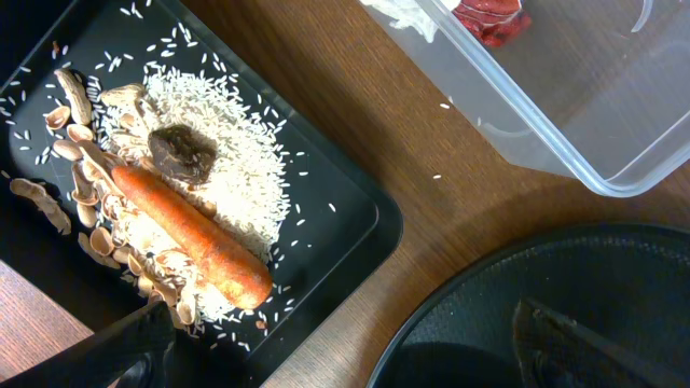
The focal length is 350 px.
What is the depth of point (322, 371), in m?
0.268
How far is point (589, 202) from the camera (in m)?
0.258
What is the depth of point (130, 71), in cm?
23.4
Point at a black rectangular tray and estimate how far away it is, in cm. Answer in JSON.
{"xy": [348, 237], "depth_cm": 25.3}
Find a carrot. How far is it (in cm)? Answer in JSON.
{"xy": [233, 269], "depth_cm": 22.2}
